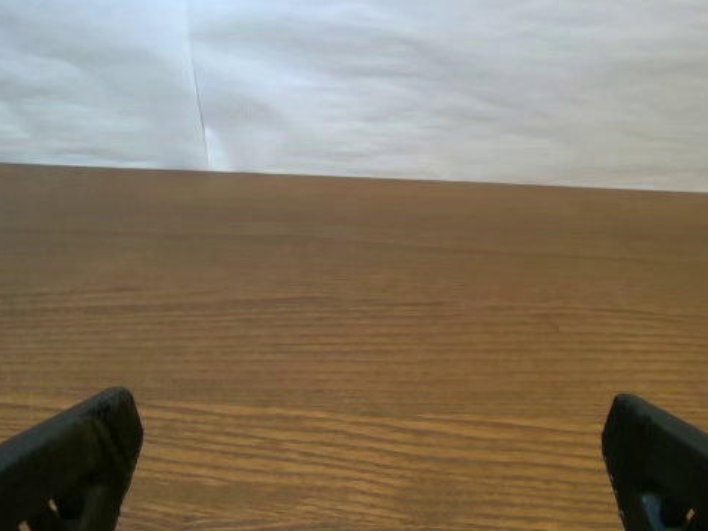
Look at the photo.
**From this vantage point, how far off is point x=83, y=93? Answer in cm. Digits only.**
60.0

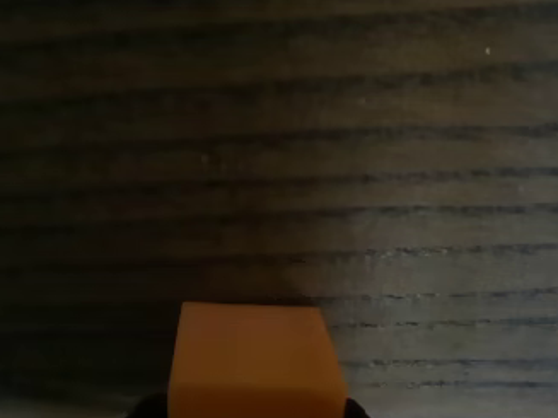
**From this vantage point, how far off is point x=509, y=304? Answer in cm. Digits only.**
11.0

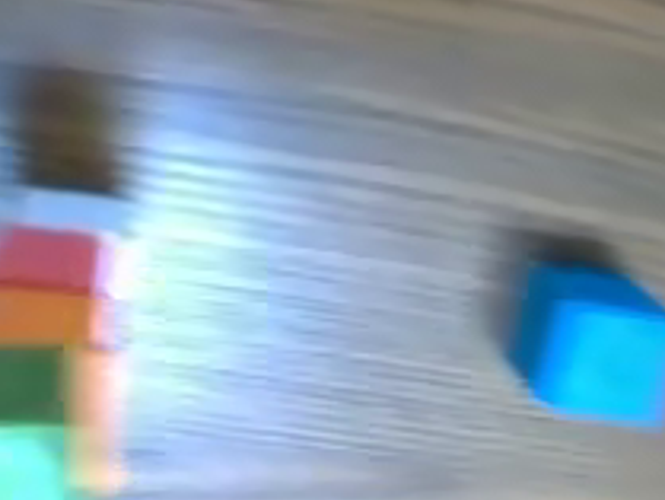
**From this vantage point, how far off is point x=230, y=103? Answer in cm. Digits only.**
23.2

